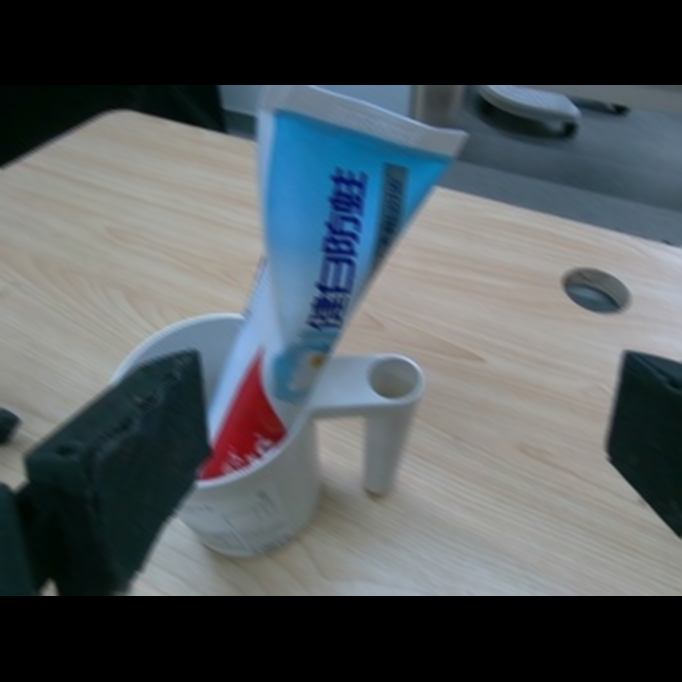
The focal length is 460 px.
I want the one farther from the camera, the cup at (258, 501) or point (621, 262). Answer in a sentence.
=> When the cup at (258, 501) and point (621, 262) are compared by camera distance, the farther is point (621, 262).
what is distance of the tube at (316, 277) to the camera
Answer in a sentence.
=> The camera sees the tube at (316, 277) at a depth of 11.9 cm.
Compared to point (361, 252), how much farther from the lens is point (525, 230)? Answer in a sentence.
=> The extra depth of point (525, 230) over point (361, 252) is 26.5 cm.
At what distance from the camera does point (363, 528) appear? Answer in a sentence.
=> The distance between the camera and point (363, 528) comes out to 23.4 cm.
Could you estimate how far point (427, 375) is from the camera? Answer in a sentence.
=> The range from the camera to point (427, 375) is 29.4 cm.
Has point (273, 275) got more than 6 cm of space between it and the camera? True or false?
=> true
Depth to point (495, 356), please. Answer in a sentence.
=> Relative to the camera, point (495, 356) sits at a depth of 30.2 cm.
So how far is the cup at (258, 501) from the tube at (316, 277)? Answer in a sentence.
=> The cup at (258, 501) and the tube at (316, 277) sit about 9.3 cm from each other.
